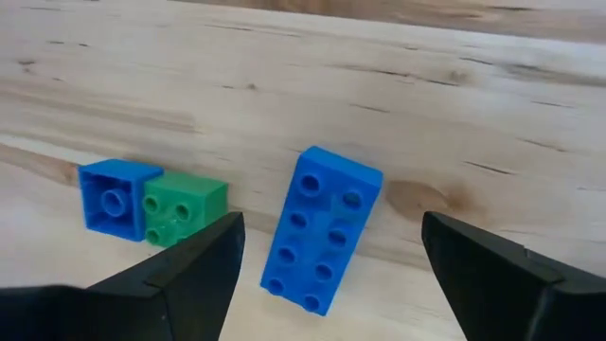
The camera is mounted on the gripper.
> is the long blue brick seen at (x=322, y=230) closer than 2 inches to the camera
Return a boolean.
False
> Which of these is closer to the viewer: the point at (x=521, y=44) or the green cube seen at (x=185, y=208)? Tell me briefly.
Should be the point at (x=521, y=44).
> Not the pixel distance, the real one: how far is the small blue cube seen at (x=112, y=193) from the long blue brick seen at (x=322, y=230)? Answer in inches. Roughly is fine. Tell me briefly.
4 inches
> Compare the depth of the small blue cube seen at (x=112, y=193) and the point at (x=477, y=314). Which is farther? Answer in a sentence.
The small blue cube seen at (x=112, y=193) is the more distant one.
> What's the camera's distance to the point at (x=29, y=248)? Answer in inches. Roughly is fine. Tell me briefly.
Roughly 8 inches from the viewpoint.
> How far is the green cube seen at (x=185, y=208) to the point at (x=526, y=307)? Answer in inches. Roughly is fine. Answer in a sentence.
It's about 5 inches.
